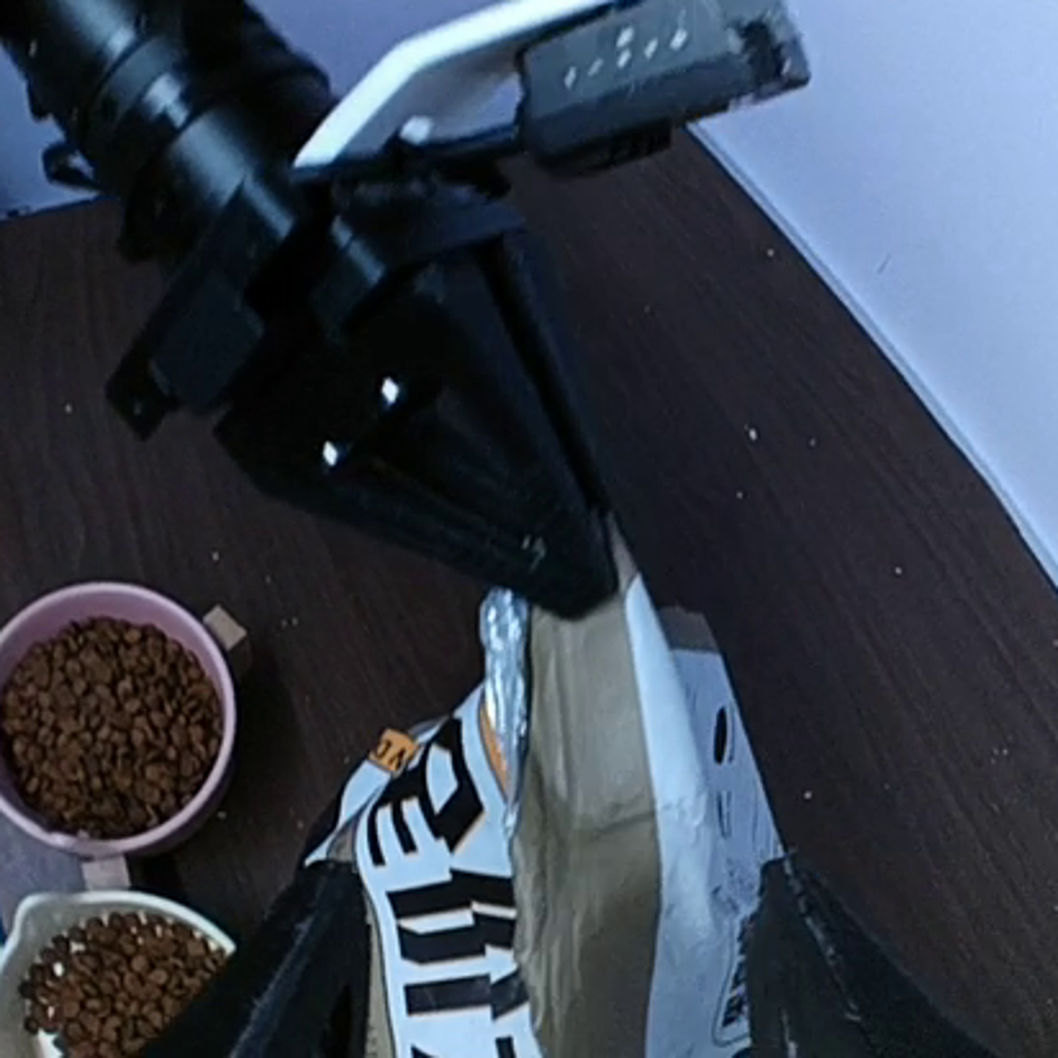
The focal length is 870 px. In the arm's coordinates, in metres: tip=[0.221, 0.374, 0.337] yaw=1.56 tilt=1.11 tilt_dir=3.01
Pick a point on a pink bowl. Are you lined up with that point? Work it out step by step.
Pink bowl: pixel (124, 602)
Going straight down, the gripper lands at: (440, 973)
Offset right in the image ≈ -0.144 m
Offset up in the image ≈ 0.161 m
Image right, in the arm's axes = (cos(yaw), sin(yaw)) = (cos(1.56), sin(1.56)) = (0.011, 1.000)
Image up, in the arm's axes = (-sin(yaw), cos(yaw)) = (-1.000, 0.011)
Move = offset right · image right + offset up · image up = -0.144 · (0.011, 1.000) + 0.161 · (-1.000, 0.011) = (-0.163, -0.142) m
New position = tip + move = (0.221, 0.374) + (-0.163, -0.142) = (0.058, 0.232) m
Length of the move = √((-0.163)² + (-0.142)²) = 0.216 m
Lined up (within 0.02 m)? 0.216 ≥ 0.02, so no
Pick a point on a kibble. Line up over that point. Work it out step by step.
Kibble: pixel (111, 712)
Going straight down, the gripper lands at: (440, 973)
Offset right in the image ≈ -0.136 m
Offset up in the image ≈ 0.105 m
Image right, in the arm's axes = (cos(yaw), sin(yaw)) = (cos(1.56), sin(1.56)) = (0.011, 1.000)
Image up, in the arm's axes = (-sin(yaw), cos(yaw)) = (-1.000, 0.011)
Move = offset right · image right + offset up · image up = -0.136 · (0.011, 1.000) + 0.105 · (-1.000, 0.011) = (-0.106, -0.135) m
New position = tip + move = (0.221, 0.374) + (-0.106, -0.135) = (0.115, 0.239) m
Length of the move = √((-0.106)² + (-0.135)²) = 0.172 m
Lined up to begin with (within 0.02 m)? 0.172 ≥ 0.02, so no
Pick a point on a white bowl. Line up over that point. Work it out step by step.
White bowl: pixel (44, 918)
Going straight down, the gripper lands at: (440, 973)
Offset right in the image ≈ -0.148 m
Offset up in the image ≈ 0.008 m
Image right, in the arm's axes = (cos(yaw), sin(yaw)) = (cos(1.56), sin(1.56)) = (0.011, 1.000)
Image up, in the arm's axes = (-sin(yaw), cos(yaw)) = (-1.000, 0.011)
Move = offset right · image right + offset up · image up = -0.148 · (0.011, 1.000) + 0.008 · (-1.000, 0.011) = (-0.010, -0.148) m
New position = tip + move = (0.221, 0.374) + (-0.010, -0.148) = (0.211, 0.226) m
Length of the move = √((-0.010)² + (-0.148)²) = 0.148 m
Lined up to begin with (within 0.02 m)? 0.148 ≥ 0.02, so no
